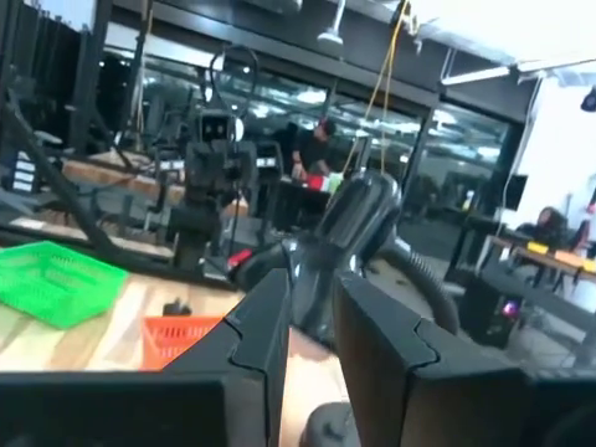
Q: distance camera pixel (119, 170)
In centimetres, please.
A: The camera is 164.2 centimetres from pixel (119, 170).
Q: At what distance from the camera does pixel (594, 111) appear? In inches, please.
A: Roughly 154.3 inches from the viewpoint.
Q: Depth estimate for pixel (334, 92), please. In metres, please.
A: Around 3.907 metres.
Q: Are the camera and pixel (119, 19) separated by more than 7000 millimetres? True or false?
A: False.
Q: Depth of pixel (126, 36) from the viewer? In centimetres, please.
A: The depth is 296.4 centimetres.
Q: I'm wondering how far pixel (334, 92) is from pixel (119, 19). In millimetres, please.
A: ~1960 millimetres
